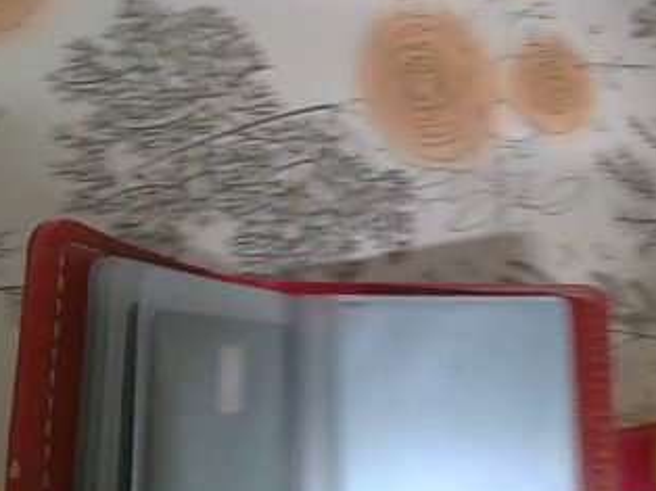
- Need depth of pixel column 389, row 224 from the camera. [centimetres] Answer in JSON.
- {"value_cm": 19.3}
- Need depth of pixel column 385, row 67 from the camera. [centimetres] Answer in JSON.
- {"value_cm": 19.9}
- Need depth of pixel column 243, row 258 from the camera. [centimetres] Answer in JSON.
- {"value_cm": 17.6}
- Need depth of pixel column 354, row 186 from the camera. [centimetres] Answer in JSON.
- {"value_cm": 19.0}
